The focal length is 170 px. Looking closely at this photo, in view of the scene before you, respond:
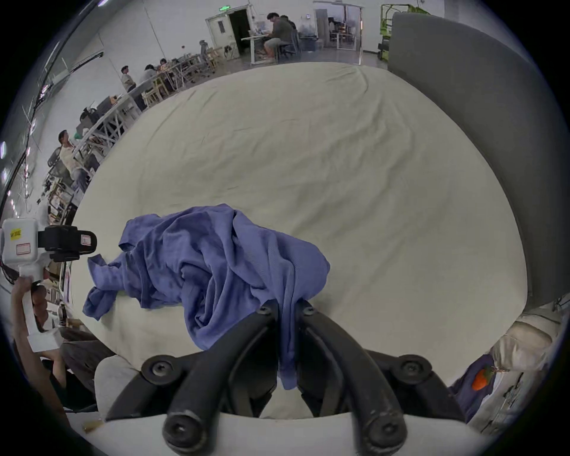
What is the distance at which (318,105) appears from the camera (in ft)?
1.322

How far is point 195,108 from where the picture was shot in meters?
0.535

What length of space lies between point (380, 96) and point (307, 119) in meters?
0.353

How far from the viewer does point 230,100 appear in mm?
501

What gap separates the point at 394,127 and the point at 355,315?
1.500 feet

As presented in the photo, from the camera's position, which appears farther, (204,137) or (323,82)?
(323,82)

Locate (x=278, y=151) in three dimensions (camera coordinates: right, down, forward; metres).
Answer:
(-0.013, -0.159, 0.326)

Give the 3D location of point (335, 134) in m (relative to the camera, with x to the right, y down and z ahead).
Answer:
(0.115, -0.212, 0.334)

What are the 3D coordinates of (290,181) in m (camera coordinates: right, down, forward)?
(0.009, -0.081, 0.288)

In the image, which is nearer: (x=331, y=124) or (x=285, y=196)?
(x=285, y=196)

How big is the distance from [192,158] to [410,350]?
0.580m

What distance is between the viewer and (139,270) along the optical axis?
21.2 cm

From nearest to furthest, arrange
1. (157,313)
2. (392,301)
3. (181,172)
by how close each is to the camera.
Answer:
(392,301)
(157,313)
(181,172)

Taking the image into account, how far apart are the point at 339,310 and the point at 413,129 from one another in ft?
1.646

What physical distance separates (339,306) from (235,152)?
359 millimetres

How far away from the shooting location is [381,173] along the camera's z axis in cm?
27.4

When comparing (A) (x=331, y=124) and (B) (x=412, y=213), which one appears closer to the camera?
(B) (x=412, y=213)

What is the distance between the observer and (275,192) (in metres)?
0.282

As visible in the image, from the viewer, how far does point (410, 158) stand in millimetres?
285

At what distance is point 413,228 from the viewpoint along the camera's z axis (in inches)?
8.79

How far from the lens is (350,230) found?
0.237 metres

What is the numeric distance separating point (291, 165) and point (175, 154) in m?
0.354

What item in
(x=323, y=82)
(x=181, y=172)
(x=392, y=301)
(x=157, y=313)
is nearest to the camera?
(x=392, y=301)
